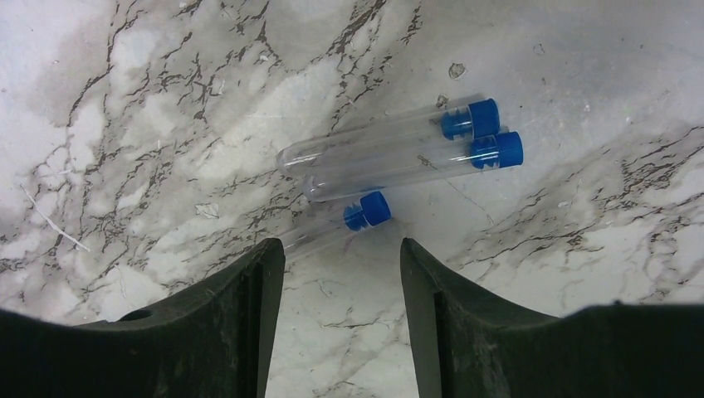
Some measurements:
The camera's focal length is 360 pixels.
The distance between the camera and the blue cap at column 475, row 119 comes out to 4.9 inches.
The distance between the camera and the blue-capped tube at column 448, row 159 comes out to 5.6 inches.
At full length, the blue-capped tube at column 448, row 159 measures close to 3.4 inches.
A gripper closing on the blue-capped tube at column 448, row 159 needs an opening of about 0.6 inches.
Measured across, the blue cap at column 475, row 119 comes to 0.4 inches.
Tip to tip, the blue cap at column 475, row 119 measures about 0.8 inches.
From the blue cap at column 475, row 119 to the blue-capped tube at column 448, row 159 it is 0.9 inches.
